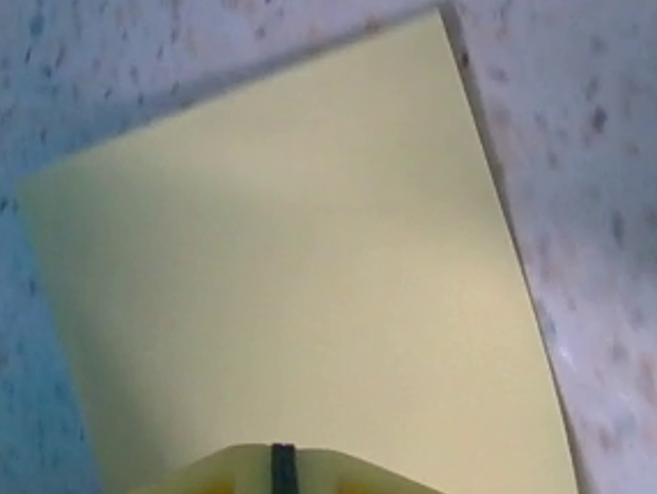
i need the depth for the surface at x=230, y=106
Estimated at 6.0 inches.
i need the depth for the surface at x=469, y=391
Estimated at 5.4 inches.
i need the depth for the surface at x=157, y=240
Estimated at 6.5 inches.
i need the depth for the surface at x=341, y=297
Estimated at 5.7 inches.
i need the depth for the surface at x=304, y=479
Estimated at 3.3 inches.
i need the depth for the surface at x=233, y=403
Estimated at 6.4 inches.
